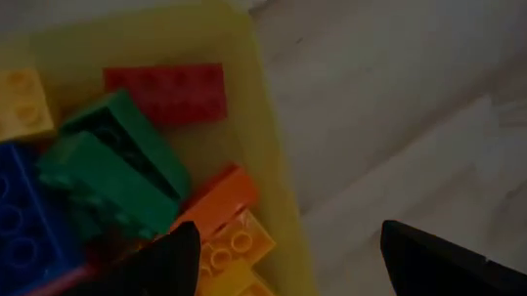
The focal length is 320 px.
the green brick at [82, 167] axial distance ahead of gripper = 3.3 cm
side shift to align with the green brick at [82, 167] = 9.0 cm left
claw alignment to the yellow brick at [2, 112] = 12.2 cm left / 3.6 cm up
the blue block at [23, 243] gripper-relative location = 11.3 cm left / 1.6 cm down / 1.9 cm forward
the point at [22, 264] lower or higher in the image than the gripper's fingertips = lower
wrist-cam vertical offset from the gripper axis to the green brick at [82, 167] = 1.3 cm up
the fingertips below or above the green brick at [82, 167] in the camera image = below
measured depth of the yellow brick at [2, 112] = 13.3 cm
